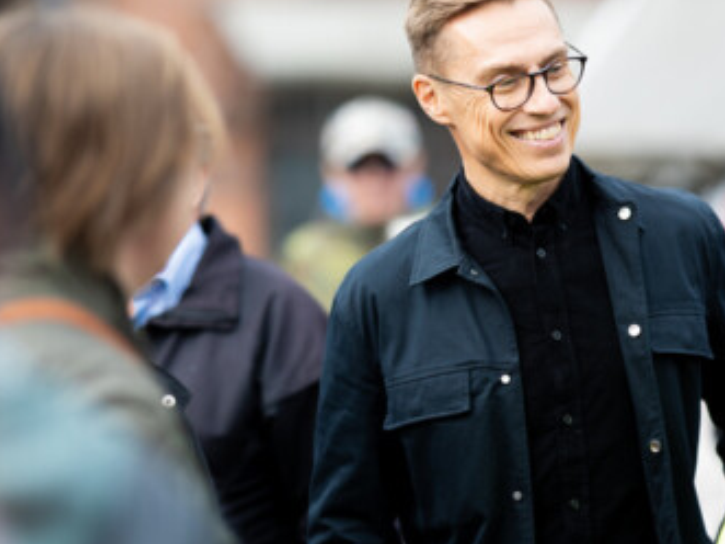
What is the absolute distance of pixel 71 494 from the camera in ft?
4.23

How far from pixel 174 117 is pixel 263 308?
1772 millimetres

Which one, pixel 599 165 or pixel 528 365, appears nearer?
pixel 528 365

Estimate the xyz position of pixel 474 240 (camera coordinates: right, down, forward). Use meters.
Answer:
(0.19, -0.05, 3.14)

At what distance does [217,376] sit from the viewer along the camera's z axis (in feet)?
11.4

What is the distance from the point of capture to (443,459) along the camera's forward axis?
3001mm

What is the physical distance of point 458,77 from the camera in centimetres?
314

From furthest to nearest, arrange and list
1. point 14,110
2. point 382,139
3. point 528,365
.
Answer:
point 382,139, point 528,365, point 14,110

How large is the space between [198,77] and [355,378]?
1149 millimetres

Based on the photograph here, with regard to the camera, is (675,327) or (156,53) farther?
(675,327)

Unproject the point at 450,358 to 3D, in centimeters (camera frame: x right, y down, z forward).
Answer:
(14, 14, 302)

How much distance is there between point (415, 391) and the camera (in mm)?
3038

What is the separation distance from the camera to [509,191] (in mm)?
3114

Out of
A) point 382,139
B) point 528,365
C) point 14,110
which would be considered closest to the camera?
point 14,110

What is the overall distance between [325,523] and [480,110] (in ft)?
2.44

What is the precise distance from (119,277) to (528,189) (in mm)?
1419

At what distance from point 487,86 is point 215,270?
75 cm

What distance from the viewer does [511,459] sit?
2954 mm

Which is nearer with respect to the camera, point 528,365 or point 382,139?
point 528,365

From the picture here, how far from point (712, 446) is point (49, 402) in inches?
99.9

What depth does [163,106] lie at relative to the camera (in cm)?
179

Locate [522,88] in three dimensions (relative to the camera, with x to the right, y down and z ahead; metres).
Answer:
(0.27, -0.31, 3.08)

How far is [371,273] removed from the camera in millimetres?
3172
